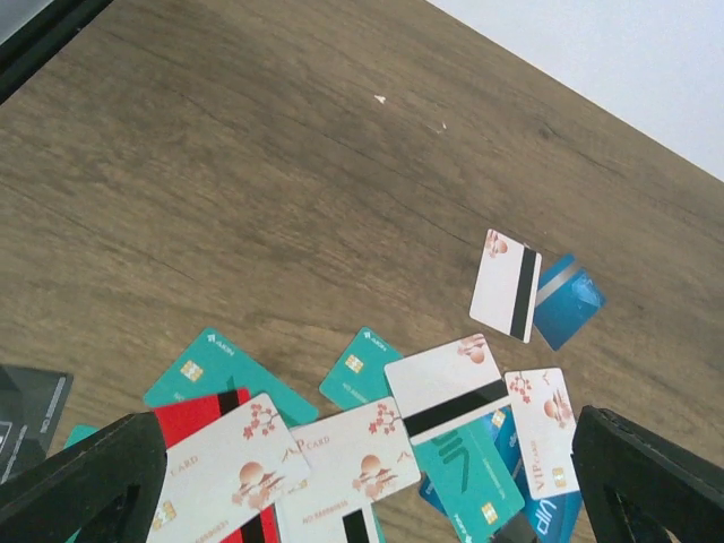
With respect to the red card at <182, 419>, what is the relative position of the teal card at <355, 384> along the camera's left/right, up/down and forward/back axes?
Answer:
right 3.7 in, up 0.4 in, forward 1.6 in
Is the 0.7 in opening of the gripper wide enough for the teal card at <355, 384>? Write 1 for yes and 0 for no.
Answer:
0
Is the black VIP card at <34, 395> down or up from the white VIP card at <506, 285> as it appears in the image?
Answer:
down
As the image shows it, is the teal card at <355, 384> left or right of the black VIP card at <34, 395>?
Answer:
right
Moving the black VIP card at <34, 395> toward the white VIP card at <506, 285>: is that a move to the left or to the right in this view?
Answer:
right
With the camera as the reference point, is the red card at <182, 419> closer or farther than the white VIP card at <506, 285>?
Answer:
closer
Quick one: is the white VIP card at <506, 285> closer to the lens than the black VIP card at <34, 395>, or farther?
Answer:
farther
